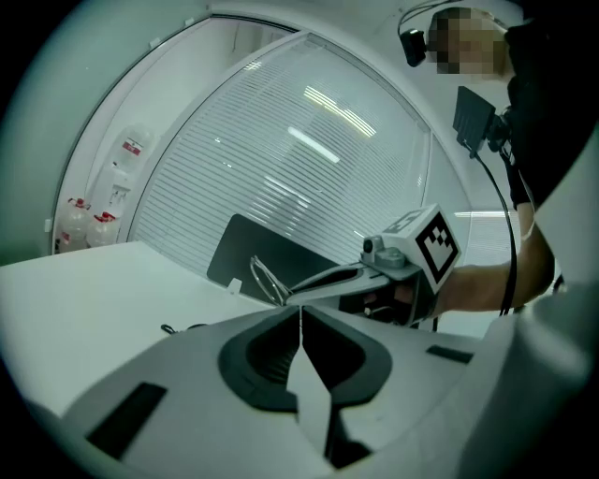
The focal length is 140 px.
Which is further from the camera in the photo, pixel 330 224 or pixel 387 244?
pixel 330 224

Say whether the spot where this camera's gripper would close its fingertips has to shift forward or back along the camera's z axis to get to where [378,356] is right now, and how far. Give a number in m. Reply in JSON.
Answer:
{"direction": "back", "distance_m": 0.067}

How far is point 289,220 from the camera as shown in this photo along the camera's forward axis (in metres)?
0.488

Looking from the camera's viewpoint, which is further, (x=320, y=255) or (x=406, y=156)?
(x=406, y=156)

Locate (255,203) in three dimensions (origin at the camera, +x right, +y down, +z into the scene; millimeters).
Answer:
(-146, -117, 455)

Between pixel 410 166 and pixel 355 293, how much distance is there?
952 mm

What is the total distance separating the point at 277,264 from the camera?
0.456 meters

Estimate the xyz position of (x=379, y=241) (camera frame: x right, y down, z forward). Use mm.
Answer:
(97, 4, 157)

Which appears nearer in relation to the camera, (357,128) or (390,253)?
(390,253)

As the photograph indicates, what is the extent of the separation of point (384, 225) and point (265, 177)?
561 mm

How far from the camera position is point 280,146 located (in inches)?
18.32

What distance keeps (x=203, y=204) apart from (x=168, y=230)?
159 mm

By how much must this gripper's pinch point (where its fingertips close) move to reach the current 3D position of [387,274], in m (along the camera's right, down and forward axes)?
(0.073, -0.021, 0.004)

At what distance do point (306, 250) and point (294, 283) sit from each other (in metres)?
0.125

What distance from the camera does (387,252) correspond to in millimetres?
134

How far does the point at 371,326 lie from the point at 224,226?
46.8 centimetres

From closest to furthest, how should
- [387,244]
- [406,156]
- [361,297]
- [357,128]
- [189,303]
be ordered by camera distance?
[361,297] < [387,244] < [189,303] < [357,128] < [406,156]

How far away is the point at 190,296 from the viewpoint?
11.87 inches

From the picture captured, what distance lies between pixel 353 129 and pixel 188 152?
70.0 cm

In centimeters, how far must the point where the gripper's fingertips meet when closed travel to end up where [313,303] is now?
1.5

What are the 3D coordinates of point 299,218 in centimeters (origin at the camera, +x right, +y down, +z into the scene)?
(0.4, -7.1, 49.9)

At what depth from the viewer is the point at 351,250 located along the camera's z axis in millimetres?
563

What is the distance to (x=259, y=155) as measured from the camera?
44.9 cm

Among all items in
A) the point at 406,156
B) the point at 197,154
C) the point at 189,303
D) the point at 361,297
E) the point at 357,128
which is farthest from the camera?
the point at 406,156

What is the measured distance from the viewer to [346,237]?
55.4 cm

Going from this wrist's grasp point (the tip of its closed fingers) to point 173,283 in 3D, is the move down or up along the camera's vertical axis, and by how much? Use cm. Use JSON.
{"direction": "down", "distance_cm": 6.9}

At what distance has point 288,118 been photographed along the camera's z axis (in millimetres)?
465
